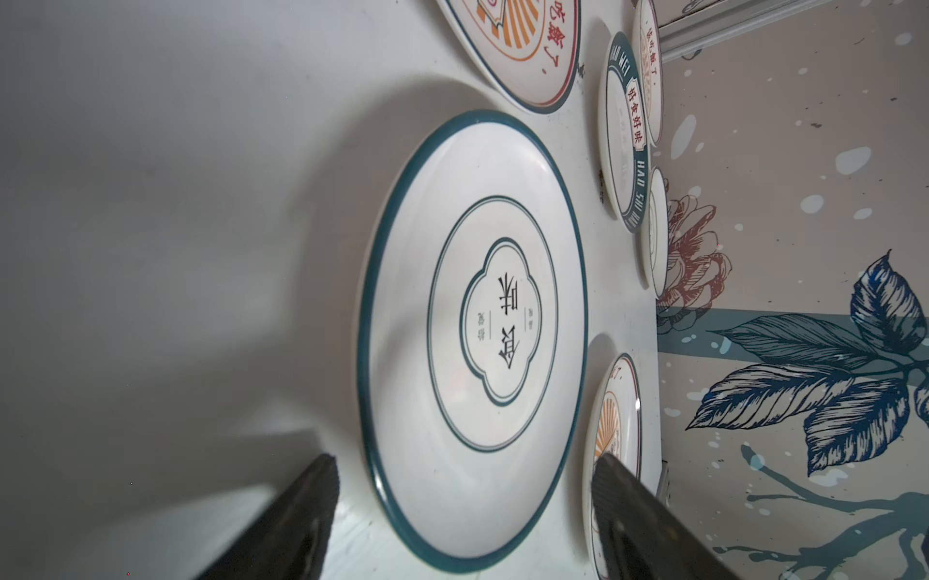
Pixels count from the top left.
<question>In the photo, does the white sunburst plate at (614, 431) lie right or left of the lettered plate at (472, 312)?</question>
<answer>right</answer>
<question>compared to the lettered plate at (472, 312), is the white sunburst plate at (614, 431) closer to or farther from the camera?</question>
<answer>farther</answer>
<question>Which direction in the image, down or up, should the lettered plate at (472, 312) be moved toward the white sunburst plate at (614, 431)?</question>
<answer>down</answer>
